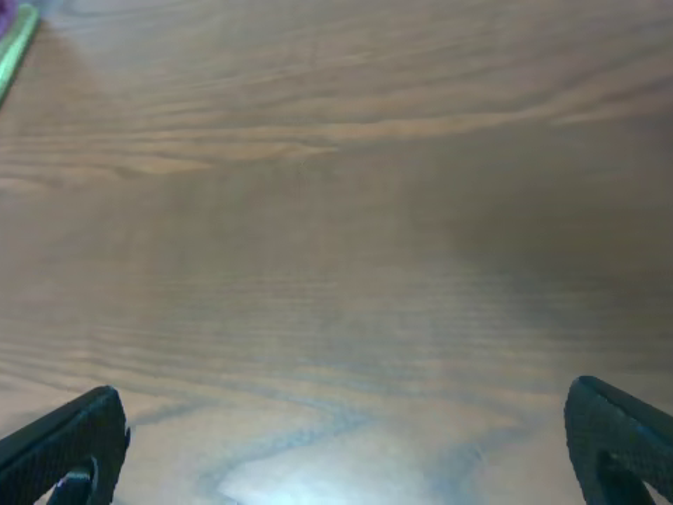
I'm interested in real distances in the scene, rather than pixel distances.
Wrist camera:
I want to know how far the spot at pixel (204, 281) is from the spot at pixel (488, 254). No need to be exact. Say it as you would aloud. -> Twenty centimetres
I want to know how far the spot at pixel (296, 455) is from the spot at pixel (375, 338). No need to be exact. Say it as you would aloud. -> Eight centimetres
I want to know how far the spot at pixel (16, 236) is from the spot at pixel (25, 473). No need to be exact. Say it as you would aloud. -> Forty-three centimetres
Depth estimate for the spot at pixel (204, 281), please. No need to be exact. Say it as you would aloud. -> Thirty-three centimetres
